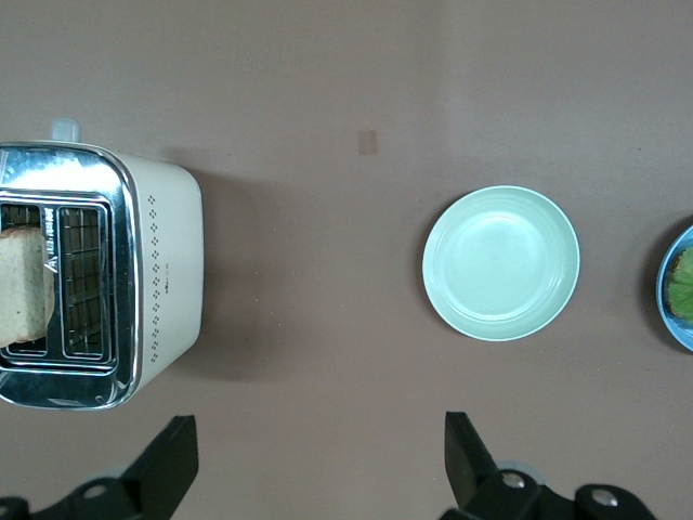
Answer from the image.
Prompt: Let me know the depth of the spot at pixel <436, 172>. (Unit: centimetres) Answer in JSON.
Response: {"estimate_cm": 53.7}

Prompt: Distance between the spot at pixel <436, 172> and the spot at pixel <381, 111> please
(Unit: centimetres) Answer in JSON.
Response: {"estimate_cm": 10.5}

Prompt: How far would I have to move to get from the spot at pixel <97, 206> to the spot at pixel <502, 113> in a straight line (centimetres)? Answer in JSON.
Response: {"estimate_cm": 46.5}

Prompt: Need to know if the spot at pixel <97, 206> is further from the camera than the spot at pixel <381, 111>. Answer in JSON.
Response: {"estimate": false}

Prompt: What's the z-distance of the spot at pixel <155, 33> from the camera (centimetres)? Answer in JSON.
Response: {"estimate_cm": 51.9}

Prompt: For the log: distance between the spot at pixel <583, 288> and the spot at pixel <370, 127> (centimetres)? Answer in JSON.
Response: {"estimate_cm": 35.1}

